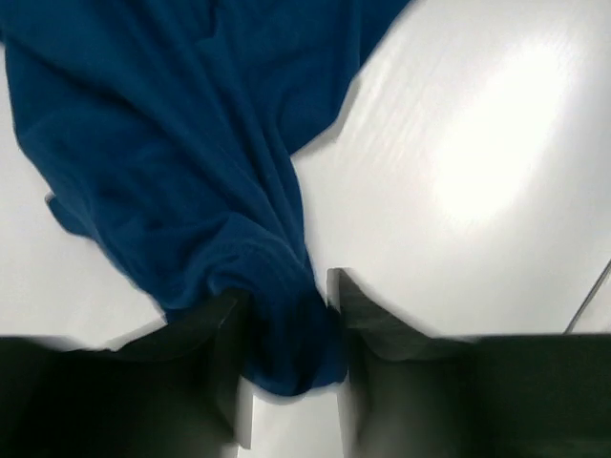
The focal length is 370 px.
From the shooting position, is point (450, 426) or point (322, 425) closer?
point (450, 426)

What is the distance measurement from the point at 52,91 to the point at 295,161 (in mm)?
136

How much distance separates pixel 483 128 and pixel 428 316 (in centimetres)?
11.8

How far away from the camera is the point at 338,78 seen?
203 millimetres

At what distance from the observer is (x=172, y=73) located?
195mm

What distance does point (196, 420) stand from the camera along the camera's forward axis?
72 millimetres

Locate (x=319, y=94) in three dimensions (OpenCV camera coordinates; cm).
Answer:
(0.6, -7.7, 20.6)

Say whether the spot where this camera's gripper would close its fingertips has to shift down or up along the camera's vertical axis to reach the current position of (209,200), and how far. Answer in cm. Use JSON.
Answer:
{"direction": "up", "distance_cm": 3.4}

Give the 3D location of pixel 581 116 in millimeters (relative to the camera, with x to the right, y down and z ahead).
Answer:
(158, -68, 213)

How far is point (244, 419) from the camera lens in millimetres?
247

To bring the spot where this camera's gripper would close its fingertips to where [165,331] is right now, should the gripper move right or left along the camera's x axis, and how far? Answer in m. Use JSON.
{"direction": "left", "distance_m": 0.026}

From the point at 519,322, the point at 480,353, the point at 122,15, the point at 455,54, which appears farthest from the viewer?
the point at 519,322

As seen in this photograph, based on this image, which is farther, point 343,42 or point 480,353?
point 343,42

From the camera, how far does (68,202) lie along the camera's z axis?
207 millimetres

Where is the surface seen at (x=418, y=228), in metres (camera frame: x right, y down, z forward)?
(0.067, -0.004, 0.226)

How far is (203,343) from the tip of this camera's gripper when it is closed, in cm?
7.5

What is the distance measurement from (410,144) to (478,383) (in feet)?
0.67

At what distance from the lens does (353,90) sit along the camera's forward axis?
0.22 metres

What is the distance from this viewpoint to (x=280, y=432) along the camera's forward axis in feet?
0.82

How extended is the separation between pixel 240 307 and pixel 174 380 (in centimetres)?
5.2

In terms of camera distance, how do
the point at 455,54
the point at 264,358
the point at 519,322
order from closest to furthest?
1. the point at 264,358
2. the point at 455,54
3. the point at 519,322

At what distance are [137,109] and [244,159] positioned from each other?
0.06 meters

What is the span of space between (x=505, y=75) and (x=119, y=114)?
0.21m

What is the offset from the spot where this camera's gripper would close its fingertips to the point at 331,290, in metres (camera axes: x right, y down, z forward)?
(0.020, 0.019, 0.082)

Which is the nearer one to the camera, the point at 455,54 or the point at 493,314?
the point at 455,54

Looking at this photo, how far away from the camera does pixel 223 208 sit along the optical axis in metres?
0.20

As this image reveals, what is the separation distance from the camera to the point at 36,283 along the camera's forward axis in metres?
0.24
